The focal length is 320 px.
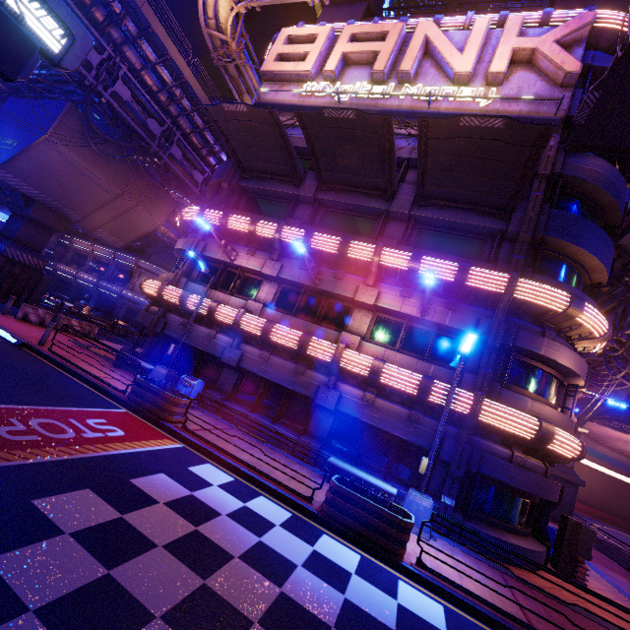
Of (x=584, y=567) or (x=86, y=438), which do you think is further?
(x=584, y=567)

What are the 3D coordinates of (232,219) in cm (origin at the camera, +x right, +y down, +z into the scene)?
(-428, -499, 1639)

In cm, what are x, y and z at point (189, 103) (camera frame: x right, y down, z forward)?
(-938, -1577, 2353)

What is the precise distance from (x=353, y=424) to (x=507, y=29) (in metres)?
18.7

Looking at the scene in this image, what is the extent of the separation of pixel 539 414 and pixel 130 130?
94.7ft

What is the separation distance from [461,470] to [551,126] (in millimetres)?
11166

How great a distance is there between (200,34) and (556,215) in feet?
261

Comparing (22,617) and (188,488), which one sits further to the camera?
(188,488)

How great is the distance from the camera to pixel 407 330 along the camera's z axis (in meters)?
13.6

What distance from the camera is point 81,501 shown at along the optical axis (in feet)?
17.0

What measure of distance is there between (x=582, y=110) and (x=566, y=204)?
3.60 metres

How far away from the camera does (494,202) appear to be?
1303cm

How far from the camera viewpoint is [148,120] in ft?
72.2

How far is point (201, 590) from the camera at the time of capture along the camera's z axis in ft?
14.4

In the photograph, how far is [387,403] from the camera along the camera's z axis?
40.3 feet

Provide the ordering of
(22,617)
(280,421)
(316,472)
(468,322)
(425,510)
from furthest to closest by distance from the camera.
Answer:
(280,421) > (468,322) > (316,472) > (425,510) > (22,617)

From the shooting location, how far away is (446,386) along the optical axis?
1118 cm

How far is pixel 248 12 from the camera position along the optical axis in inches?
2516

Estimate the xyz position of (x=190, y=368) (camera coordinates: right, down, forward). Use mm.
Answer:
(-6381, 2749, 16141)

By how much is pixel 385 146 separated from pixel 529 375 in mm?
10497

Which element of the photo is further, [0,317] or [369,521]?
[0,317]

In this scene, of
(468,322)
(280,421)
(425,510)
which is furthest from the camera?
(280,421)

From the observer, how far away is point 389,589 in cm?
636
